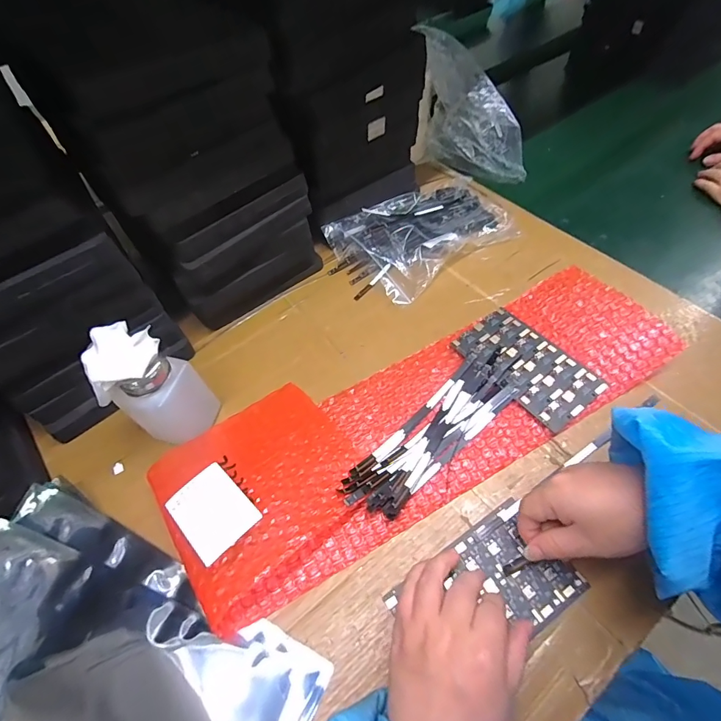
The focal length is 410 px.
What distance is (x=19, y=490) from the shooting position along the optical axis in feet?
1.126

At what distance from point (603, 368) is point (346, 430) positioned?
10.17 inches

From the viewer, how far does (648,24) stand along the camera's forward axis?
0.787 m

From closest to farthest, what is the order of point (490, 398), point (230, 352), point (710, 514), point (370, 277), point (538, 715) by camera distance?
point (710, 514) < point (538, 715) < point (490, 398) < point (230, 352) < point (370, 277)

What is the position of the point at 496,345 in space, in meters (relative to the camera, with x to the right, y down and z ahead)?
(0.138, -0.015, 0.416)

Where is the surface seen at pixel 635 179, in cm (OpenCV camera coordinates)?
(40.5, -26.7, 60.0)

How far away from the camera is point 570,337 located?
0.424 metres

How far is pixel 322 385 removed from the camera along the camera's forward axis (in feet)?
1.367

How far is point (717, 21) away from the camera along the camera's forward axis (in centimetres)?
71.9

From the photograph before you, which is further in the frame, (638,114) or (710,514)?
(638,114)

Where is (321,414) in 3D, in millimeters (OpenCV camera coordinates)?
(-37, 52, 394)

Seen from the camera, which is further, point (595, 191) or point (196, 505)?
point (595, 191)

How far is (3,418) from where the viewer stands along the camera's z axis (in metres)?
0.390

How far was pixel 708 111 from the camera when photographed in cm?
79.0

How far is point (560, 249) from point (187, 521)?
0.500 m

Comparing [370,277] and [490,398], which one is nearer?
[490,398]

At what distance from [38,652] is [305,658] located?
0.651 ft

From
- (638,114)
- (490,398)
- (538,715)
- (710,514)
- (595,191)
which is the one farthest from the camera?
(638,114)

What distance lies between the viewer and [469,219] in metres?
0.518

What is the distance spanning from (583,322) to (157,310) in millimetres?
437

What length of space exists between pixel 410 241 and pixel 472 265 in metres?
0.083

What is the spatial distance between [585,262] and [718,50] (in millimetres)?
652

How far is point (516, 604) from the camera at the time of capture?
30.1cm
